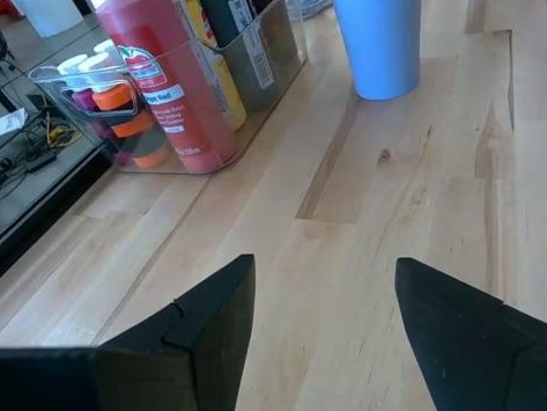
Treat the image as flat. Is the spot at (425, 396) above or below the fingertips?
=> Below.
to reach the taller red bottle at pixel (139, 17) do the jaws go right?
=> Nope.
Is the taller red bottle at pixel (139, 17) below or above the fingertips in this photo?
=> Above.
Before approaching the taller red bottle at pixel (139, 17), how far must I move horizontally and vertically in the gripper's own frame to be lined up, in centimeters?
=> Left 10.6 cm, up 8.7 cm.
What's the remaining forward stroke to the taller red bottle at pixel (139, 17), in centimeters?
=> Around 16.1 cm.
